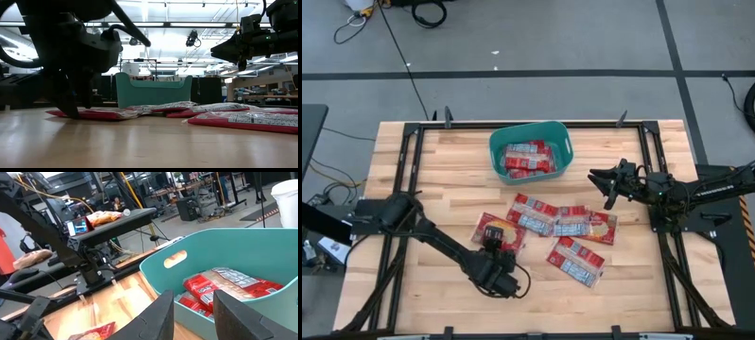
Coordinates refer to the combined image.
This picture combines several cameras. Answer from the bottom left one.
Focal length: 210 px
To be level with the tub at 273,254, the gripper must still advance 23 cm.
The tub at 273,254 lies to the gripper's right.
